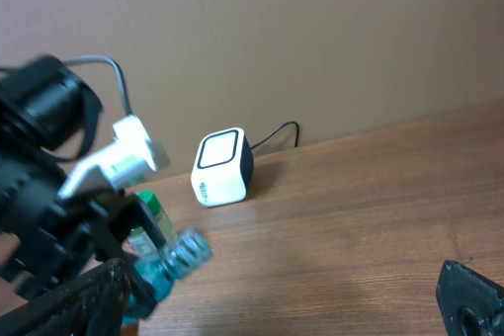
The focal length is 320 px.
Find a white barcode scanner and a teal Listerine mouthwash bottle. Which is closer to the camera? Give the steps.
White barcode scanner: at (223, 162), depth ≈ 52.4 cm
Teal Listerine mouthwash bottle: at (162, 267), depth ≈ 23.3 cm
Compare the depths: 23.3 < 52.4
Answer: teal Listerine mouthwash bottle
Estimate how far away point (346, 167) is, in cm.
51.4
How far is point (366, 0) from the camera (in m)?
0.514
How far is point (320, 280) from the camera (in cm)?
33.0
